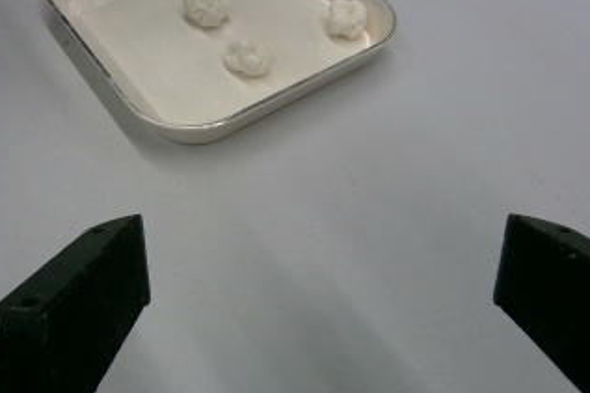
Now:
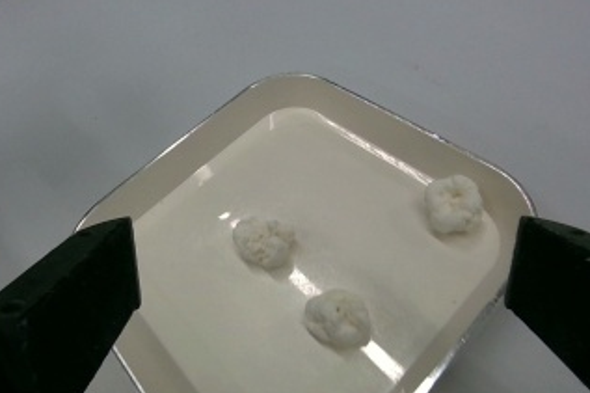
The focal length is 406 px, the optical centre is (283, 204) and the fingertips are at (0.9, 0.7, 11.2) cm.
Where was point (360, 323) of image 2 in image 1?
[264, 58]
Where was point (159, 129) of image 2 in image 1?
out of view
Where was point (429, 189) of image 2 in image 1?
[332, 4]
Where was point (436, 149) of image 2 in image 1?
out of view
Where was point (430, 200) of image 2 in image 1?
[332, 10]
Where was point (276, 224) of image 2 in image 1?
out of view
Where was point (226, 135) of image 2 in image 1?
out of view
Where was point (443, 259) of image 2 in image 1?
[330, 50]
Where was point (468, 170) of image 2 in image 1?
out of view
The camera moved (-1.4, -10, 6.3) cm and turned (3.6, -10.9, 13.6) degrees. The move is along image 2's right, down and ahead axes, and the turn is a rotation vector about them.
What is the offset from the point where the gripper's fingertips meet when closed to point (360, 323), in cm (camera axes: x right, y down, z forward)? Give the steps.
Same point in image 1: (264, 58)
Lens distortion: small
Corrected for the turn = (264, 58) rotated by (-3.6, 10.9, -13.6) degrees = (310, 85)
Shift in y = 85 - 323 = -238 px
Pixels from centre = 85 - 204 = -119 px
Depth = (focal length · move down - pixels from centre · move ahead) / shift = (406 · (-10) - (-119) · 6.3) / (-238) = (-4060 - (-749.7)) / (-238) = -3310.3 / (-238) = 13.9 cm
Right of the camera = (x - centre x) · depth / focal length = (360 - 283) · 13.9 / 406 = 2.6 cm
Down from the camera = (y - centre y) · depth / focal length = (323 - 204) · 13.9 / 406 = 4.1 cm
Offset = (right, down, depth) - fingertips = (2.6, 4.1, 13.9) - (0.9, 0.7, 11.2) = (1.7, 3.4, 2.7) cm
Would the fingertips close on that exact spot? no
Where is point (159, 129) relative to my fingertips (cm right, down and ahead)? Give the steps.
Same point in image 1: out of view, so can't triangulate
Depth ≈ 23.6 cm
Right of the camera = (x - centre x) · depth / focal length = (159 - 283) · 23.6 / 406 = -7.2 cm
Down from the camera = (y - centre y) · depth / focal length = (129 - 204) · 23.6 / 406 = -4.4 cm
Offset = (right, down, depth) - fingertips = (-7.2, -4.4, 23.6) - (0.9, 0.7, 11.2) = (-8.1, -5.1, 12.4) cm
Would the fingertips close on that exact spot? no
